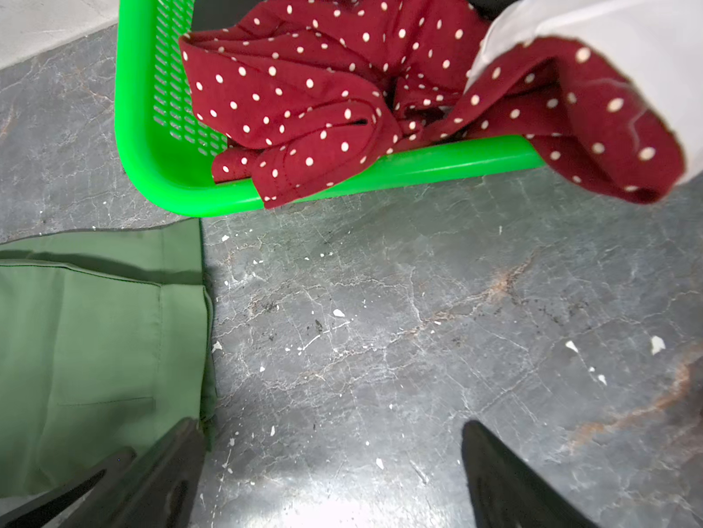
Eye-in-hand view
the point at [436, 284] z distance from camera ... 0.228 m
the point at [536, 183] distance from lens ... 0.227 m
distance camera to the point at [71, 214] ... 0.295 m
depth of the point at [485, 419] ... 0.211 m
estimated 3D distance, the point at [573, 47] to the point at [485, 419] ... 0.201 m
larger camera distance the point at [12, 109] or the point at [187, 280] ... the point at [12, 109]
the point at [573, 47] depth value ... 0.096 m
